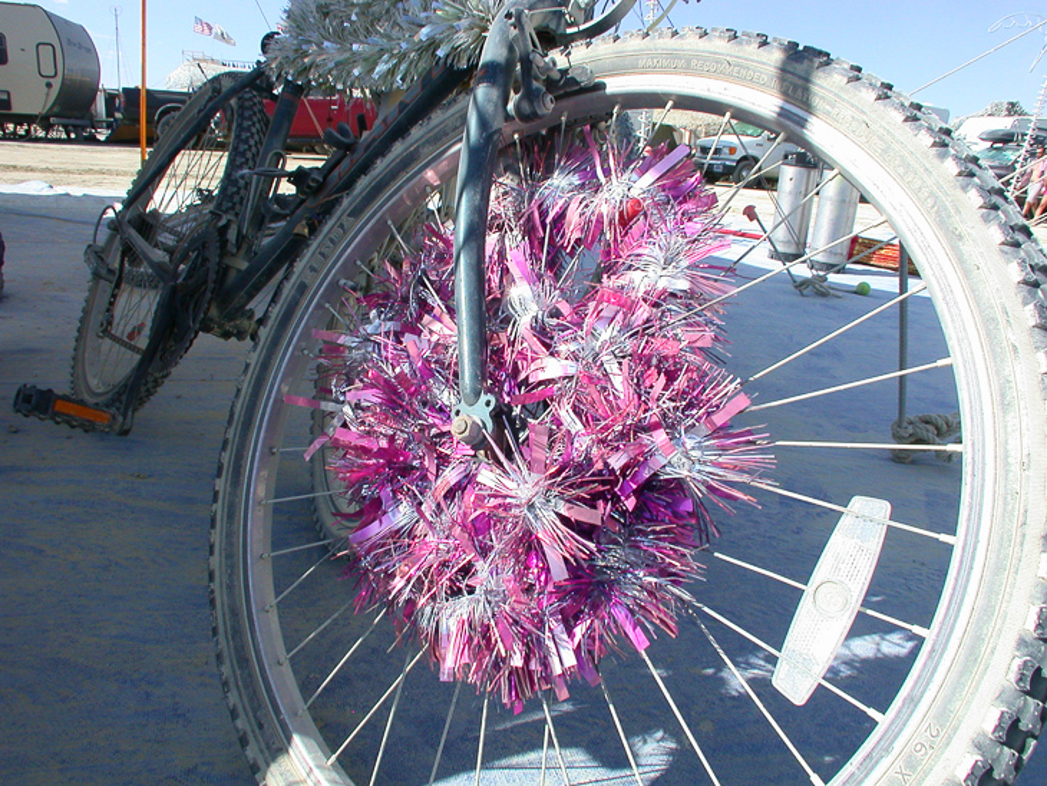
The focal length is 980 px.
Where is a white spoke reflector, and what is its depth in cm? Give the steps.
Position in the image: (832, 598)
Endpoints: (788, 697), (875, 499)
Size in pixels = √((875 - 788)² + (697 - 499)²) = 216 px
Real size ≈ 16.3 cm
Depth = focal length × real size / size in pixels = 980 × 16.3 / 216 = 74.0 cm
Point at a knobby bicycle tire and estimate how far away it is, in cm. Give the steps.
Position in the image: (172, 231)
Endpoints: (95, 403), (235, 76)
Size in pixels = √((235 - 95)² + (403 - 76)²) = 356 px
Real size ≈ 57.0 cm
Depth = focal length × real size / size in pixels = 980 × 57.0 / 356 = 156.9 cm
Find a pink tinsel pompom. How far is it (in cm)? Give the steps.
Position in the image: (568, 420)
Endpoints: (469, 679), (624, 149)
Size in pixels = √((624 - 469)² + (679 - 149)²) = 552 px
Real size ≈ 46.7 cm
Depth = focal length × real size / size in pixels = 980 × 46.7 / 552 = 82.9 cm
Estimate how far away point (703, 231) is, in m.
0.83
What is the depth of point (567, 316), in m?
0.83
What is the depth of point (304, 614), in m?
1.17
